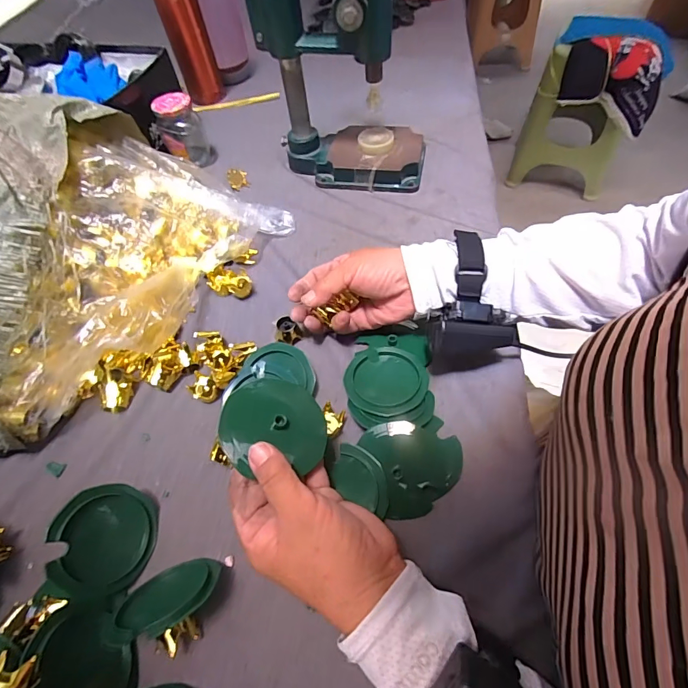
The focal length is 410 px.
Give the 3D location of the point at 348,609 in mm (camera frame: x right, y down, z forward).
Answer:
(3, 146, 224)

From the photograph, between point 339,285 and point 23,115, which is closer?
point 339,285

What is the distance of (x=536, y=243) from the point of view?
349 millimetres

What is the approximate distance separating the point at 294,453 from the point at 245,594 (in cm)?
10.9

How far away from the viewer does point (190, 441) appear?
15.22 inches

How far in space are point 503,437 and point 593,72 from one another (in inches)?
60.28

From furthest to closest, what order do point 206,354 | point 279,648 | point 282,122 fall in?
point 282,122 → point 206,354 → point 279,648

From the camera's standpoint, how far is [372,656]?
21.9cm

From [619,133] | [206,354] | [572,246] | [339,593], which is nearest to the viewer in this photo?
[339,593]

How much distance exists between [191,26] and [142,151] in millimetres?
332

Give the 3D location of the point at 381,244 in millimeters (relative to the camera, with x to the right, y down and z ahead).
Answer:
(48, -128, 520)

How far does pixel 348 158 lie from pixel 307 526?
0.513m

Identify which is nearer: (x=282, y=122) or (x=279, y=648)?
(x=279, y=648)

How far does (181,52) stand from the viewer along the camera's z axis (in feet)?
2.366

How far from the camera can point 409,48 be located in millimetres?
870

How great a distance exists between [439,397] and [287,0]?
1.557 ft

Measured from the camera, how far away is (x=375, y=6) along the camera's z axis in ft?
1.468

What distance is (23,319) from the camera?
0.389m

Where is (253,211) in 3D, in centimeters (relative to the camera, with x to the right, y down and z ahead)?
(-11.9, -17.3, 53.0)

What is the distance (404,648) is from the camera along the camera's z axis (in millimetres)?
215

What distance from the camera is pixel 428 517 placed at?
32.5 centimetres

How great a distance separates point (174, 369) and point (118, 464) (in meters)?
0.100

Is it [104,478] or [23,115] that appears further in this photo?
[23,115]
